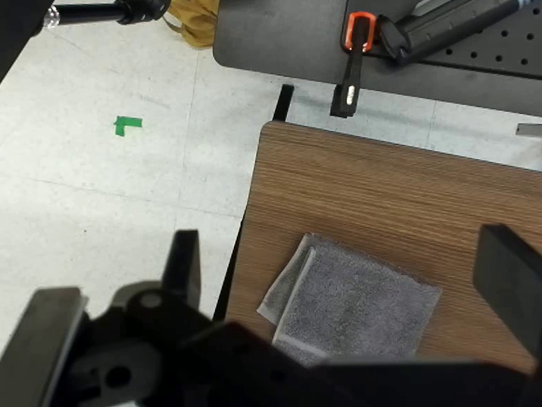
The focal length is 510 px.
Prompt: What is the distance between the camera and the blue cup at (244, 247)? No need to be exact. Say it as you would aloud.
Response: Not found.

Prompt: Point to the towel.
Response: (362, 301)

